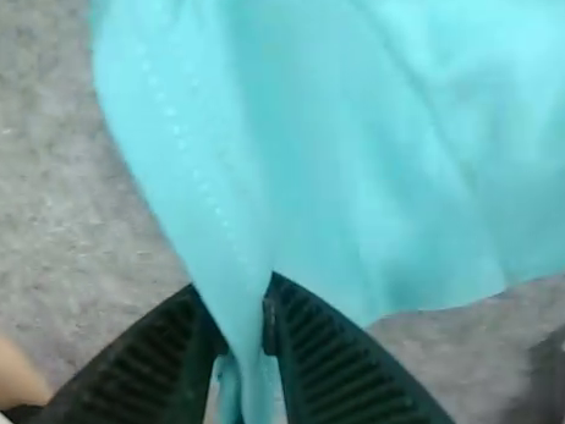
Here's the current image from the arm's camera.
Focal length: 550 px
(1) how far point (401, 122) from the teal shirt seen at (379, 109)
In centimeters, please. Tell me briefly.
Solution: About 0.7 cm.
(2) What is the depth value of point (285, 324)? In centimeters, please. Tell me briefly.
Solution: About 11.5 cm from the camera.
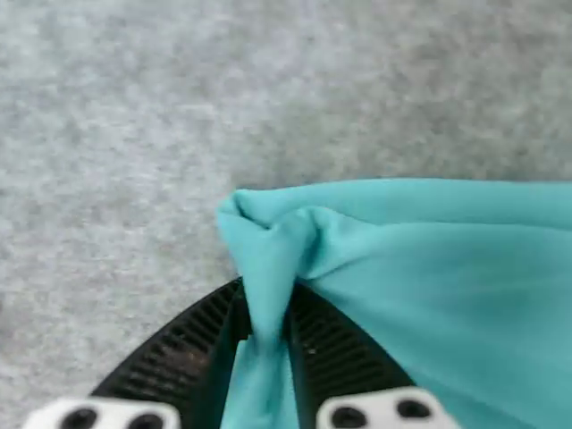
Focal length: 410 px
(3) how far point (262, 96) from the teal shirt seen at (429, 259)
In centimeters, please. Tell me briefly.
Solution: About 6.3 cm.
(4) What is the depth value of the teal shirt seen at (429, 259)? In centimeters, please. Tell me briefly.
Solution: About 11.1 cm from the camera.
